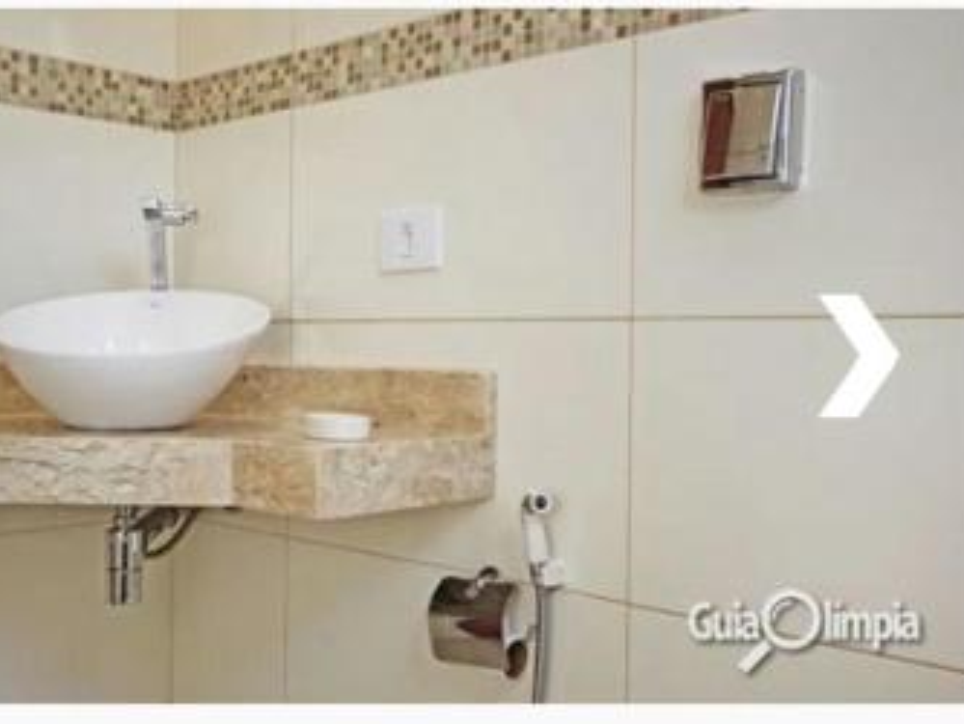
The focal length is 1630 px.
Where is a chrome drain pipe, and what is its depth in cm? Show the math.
Location: (140, 545)
Edge pixels: (108, 603), (169, 508)
Apparent size = √((169 - 108)² + (603 - 508)²) = 113 px
Real size ≈ 17.3 cm
Depth = focal length × real size / apparent size = 1630 × 17.3 / 113 = 249.5 cm
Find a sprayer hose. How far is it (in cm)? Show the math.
Location: (542, 644)
Edge pixels: (537, 577), (539, 702)
Apparent size = √((539 - 537)² + (702 - 577)²) = 125 px
Real size ≈ 16.9 cm
Depth = focal length × real size / apparent size = 1630 × 16.9 / 125 = 220.4 cm
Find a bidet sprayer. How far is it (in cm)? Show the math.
Location: (539, 540)
Edge pixels: (534, 490), (545, 586)
Apparent size = √((545 - 534)² + (586 - 490)²) = 97 px
Real size ≈ 13.0 cm
Depth = focal length × real size / apparent size = 1630 × 13.0 / 97 = 218.5 cm
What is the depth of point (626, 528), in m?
2.145
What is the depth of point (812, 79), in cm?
197.7
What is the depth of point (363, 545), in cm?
247.1
